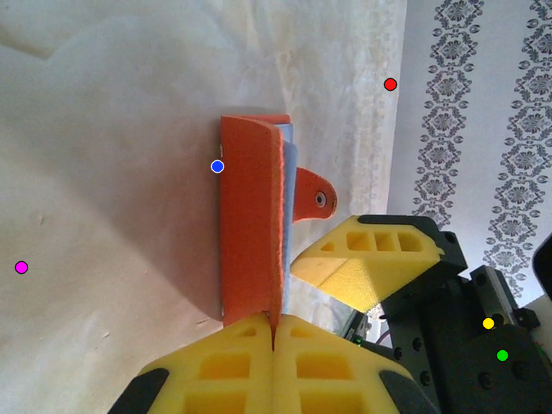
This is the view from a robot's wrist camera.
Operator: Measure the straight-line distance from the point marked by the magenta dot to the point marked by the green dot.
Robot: 0.163 meters
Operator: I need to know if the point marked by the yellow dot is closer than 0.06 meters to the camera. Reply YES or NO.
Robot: NO
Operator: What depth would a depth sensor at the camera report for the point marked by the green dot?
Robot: 0.129 meters
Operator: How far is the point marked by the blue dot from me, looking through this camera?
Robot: 0.150 meters
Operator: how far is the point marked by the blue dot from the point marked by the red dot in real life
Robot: 0.416 meters
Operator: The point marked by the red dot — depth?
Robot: 0.481 meters
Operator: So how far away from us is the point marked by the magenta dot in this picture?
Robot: 0.084 meters
